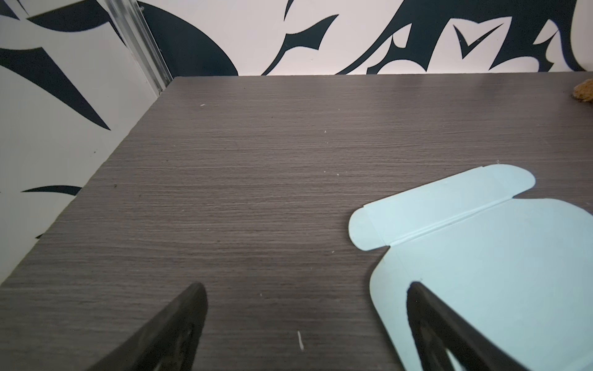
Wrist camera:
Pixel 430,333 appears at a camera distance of 7.9 cm.
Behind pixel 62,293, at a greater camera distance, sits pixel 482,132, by 10.9 cm.
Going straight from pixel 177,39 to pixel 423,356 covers 51.7 cm.
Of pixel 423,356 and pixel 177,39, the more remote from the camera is pixel 177,39.
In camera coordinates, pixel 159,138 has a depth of 28.2 cm.
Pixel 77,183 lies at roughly 28.6 cm from the camera.
